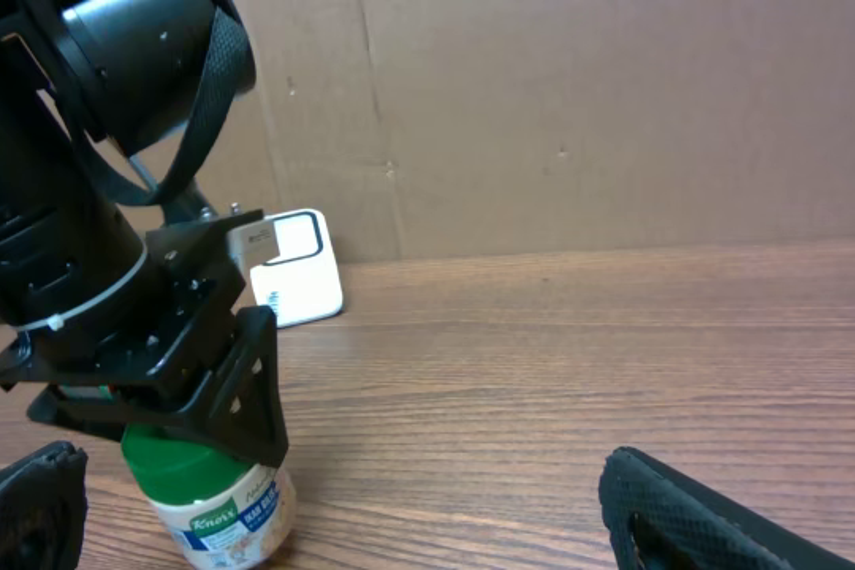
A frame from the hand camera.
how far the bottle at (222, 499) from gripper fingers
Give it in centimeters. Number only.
16.6
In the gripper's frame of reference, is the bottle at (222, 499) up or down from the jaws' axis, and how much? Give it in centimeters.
11.7 down
